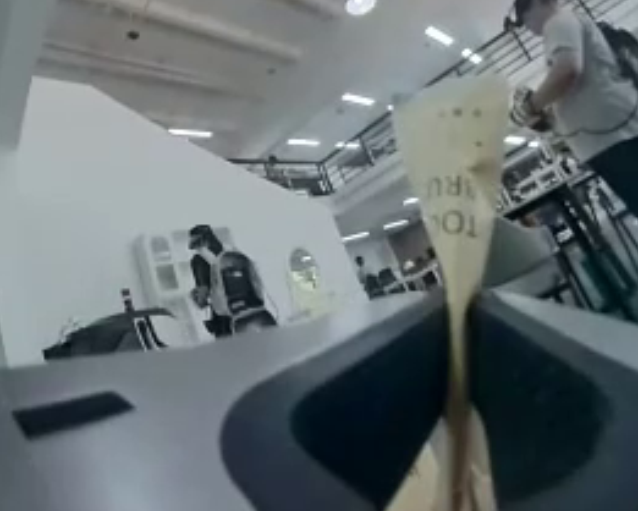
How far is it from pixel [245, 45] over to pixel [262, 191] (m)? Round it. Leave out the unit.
4.1
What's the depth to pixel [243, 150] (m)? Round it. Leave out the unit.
10.0
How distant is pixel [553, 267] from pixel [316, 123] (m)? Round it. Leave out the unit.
8.2
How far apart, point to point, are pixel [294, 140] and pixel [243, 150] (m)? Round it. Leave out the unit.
1.6
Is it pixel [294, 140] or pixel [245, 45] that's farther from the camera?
pixel [294, 140]
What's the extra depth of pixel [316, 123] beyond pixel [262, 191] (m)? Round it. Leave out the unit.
3.6
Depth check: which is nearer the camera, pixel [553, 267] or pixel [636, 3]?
pixel [553, 267]
